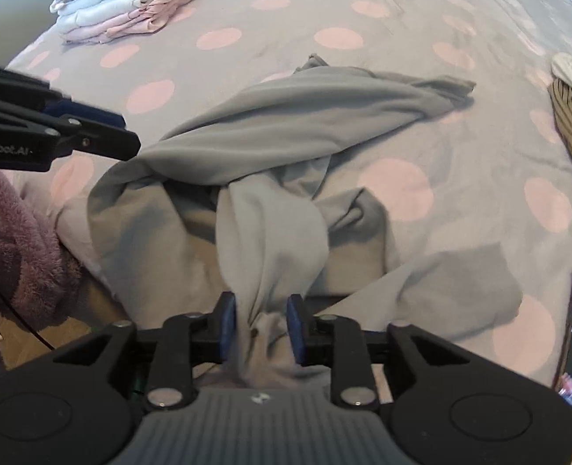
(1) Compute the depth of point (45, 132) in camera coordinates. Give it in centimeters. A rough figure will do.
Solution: 11 cm.
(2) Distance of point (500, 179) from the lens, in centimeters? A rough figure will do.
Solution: 29 cm.
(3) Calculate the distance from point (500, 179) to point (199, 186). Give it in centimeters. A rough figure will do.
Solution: 29 cm.
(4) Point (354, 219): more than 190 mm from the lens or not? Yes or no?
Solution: Yes.
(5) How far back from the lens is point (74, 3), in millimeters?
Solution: 436 mm.
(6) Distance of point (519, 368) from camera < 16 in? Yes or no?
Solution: Yes.
